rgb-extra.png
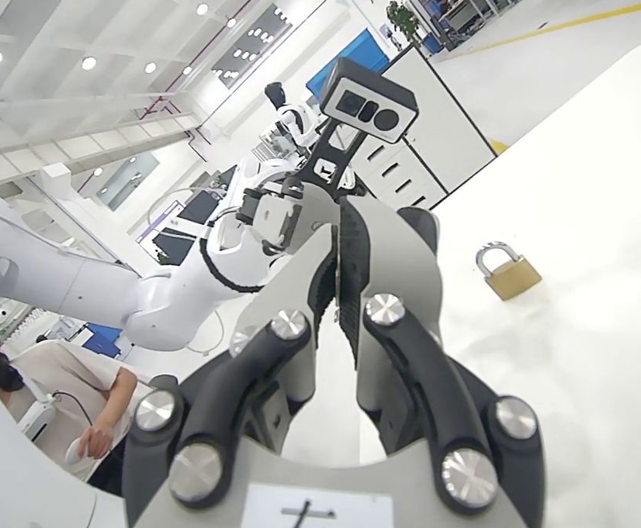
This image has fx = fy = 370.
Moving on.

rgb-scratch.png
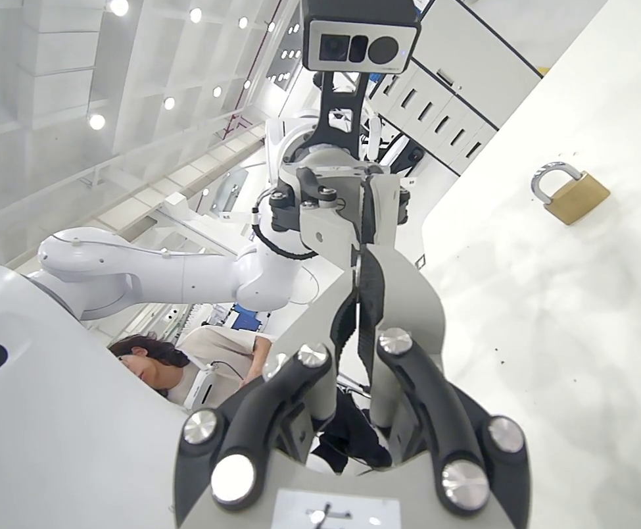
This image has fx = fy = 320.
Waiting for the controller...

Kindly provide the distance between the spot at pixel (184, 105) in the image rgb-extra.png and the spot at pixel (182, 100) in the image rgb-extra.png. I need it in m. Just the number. 0.08
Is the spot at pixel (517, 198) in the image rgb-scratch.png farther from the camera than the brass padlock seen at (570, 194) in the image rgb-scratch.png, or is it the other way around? spot at pixel (517, 198) in the image rgb-scratch.png
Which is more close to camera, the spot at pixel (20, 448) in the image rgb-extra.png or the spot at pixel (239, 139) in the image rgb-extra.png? spot at pixel (20, 448) in the image rgb-extra.png
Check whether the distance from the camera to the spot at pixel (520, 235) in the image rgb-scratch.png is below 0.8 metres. Yes.
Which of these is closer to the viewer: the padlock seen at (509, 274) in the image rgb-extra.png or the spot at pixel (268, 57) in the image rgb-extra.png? padlock seen at (509, 274) in the image rgb-extra.png
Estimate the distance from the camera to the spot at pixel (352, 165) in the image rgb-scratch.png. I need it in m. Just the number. 0.22
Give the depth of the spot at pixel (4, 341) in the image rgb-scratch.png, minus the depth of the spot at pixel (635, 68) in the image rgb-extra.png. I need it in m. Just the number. -0.14
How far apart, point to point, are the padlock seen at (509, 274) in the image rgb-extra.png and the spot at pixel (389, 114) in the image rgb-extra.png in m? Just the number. 0.21
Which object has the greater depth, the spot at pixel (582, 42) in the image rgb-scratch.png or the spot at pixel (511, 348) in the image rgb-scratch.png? spot at pixel (582, 42) in the image rgb-scratch.png
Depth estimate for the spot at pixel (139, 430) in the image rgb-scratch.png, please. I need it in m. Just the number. 0.36
